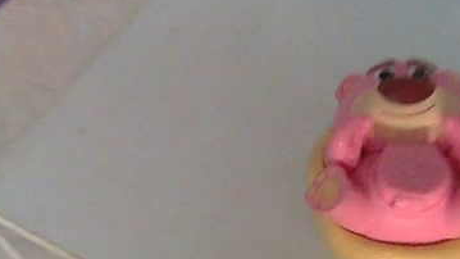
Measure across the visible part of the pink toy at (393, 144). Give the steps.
True span ≈ 5.1 cm
Edges: (369, 70), (425, 242)
Apparent span = √((425 - 369)² + (242 - 70)²) = 181 px
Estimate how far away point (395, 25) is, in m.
0.21
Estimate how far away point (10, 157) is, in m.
0.22
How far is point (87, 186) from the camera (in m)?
0.19
